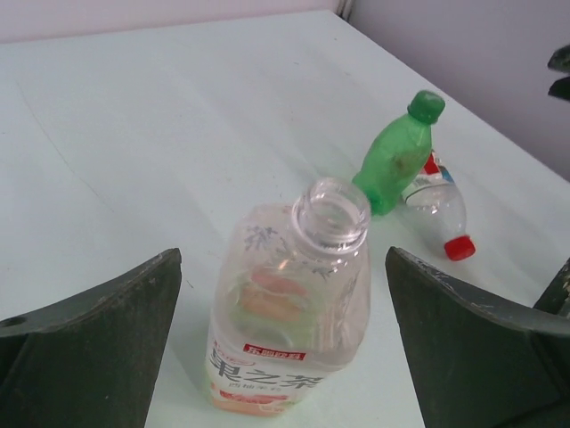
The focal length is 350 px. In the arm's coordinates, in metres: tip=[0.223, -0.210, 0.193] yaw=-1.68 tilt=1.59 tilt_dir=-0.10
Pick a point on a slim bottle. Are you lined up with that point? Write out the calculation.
Slim bottle: at (291, 308)
Going straight down, the gripper lands at: (283, 258)
Offset right in the image ≈ 0.007 m
Offset up in the image ≈ -0.015 m
Image right, in the arm's axes = (cos(yaw), sin(yaw)) = (cos(-1.68), sin(-1.68)) = (-0.109, -0.994)
Image up, in the arm's axes = (-sin(yaw), cos(yaw)) = (0.994, -0.109)
Move = offset right · image right + offset up · image up = 0.007 · (-0.109, -0.994) + (-0.015) · (0.994, -0.109) = (-0.016, -0.005) m
Goal = tip + move = (0.223, -0.210) + (-0.016, -0.005) = (0.207, -0.215) m
Length of the move = √((-0.016)² + (-0.005)²) = 0.017 m
Lined up (within 0.02 m)? 0.017 < 0.02, so yes
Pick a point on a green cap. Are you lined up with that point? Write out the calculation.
Green cap: at (426, 107)
Going straight down, the gripper lands at: (283, 258)
Offset right in the image ≈ 0.142 m
Offset up in the image ≈ 0.209 m
Image right, in the arm's axes = (cos(yaw), sin(yaw)) = (cos(-1.68), sin(-1.68)) = (-0.109, -0.994)
Image up, in the arm's axes = (-sin(yaw), cos(yaw)) = (0.994, -0.109)
Move = offset right · image right + offset up · image up = 0.142 · (-0.109, -0.994) + 0.209 · (0.994, -0.109) = (0.192, -0.164) m
Goal = tip + move = (0.223, -0.210) + (0.192, -0.164) = (0.415, -0.374) m
Length of the move = √(0.192² + (-0.164)²) = 0.253 m
Lined up (within 0.02 m)? 0.253 ≥ 0.02, so no
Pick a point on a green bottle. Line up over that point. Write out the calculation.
Green bottle: at (401, 151)
Going straight down, the gripper lands at: (283, 258)
Offset right in the image ≈ 0.136 m
Offset up in the image ≈ 0.199 m
Image right, in the arm's axes = (cos(yaw), sin(yaw)) = (cos(-1.68), sin(-1.68)) = (-0.109, -0.994)
Image up, in the arm's axes = (-sin(yaw), cos(yaw)) = (0.994, -0.109)
Move = offset right · image right + offset up · image up = 0.136 · (-0.109, -0.994) + 0.199 · (0.994, -0.109) = (0.183, -0.157) m
Goal = tip + move = (0.223, -0.210) + (0.183, -0.157) = (0.406, -0.367) m
Length of the move = √(0.183² + (-0.157)²) = 0.241 m
Lined up before moving (within 0.02 m)? 0.241 ≥ 0.02, so no
